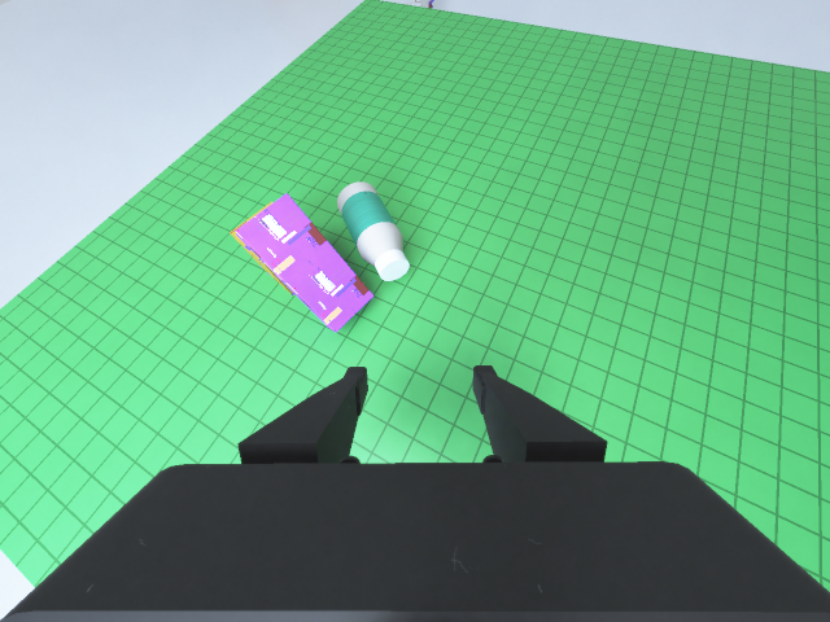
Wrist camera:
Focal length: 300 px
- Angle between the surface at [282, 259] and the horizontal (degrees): 46
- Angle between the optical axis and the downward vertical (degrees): 26
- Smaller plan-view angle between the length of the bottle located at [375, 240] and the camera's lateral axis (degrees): 65
